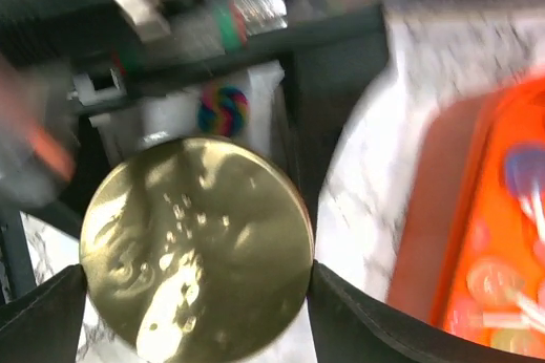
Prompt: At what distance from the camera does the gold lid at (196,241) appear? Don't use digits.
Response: Six inches.

